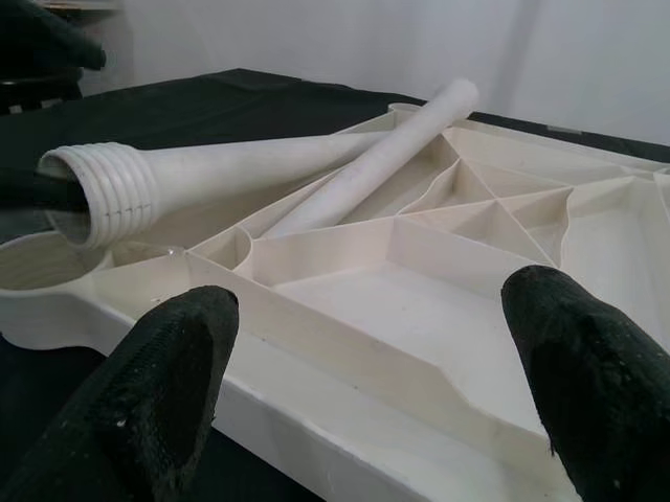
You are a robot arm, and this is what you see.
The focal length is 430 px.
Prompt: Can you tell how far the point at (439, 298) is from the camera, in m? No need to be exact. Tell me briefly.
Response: Seen from the camera, the point at (439, 298) lies at a depth of 0.22 metres.

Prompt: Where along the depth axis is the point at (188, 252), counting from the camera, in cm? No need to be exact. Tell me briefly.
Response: The range from the camera to the point at (188, 252) is 19 centimetres.

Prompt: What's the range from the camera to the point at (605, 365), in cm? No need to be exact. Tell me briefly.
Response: The range from the camera to the point at (605, 365) is 6 centimetres.

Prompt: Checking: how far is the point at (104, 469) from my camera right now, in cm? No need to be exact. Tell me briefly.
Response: The point at (104, 469) lies at roughly 6 centimetres from the camera.

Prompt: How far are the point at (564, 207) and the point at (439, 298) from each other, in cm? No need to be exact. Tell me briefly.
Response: The distance from the point at (564, 207) to the point at (439, 298) is 16 centimetres.

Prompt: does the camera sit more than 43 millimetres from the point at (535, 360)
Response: yes

